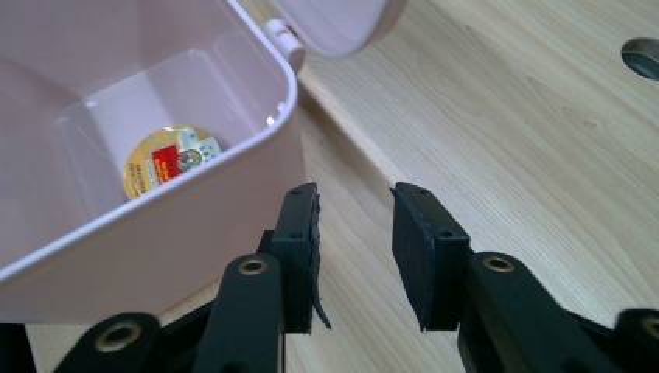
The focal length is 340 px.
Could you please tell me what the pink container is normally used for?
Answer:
Holding or storing things.
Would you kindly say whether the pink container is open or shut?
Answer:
The pink container is open.
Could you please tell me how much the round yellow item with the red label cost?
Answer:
I'm sorry, but I can't tell its price from the photo.
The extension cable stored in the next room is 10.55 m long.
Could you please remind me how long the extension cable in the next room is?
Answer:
The extension cable in the next room is 10.55 m long.
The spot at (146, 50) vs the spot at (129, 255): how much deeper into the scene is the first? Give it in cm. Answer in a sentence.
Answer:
The spot at (146, 50) is more remote from the camera than the spot at (129, 255) by 15.0 cm.
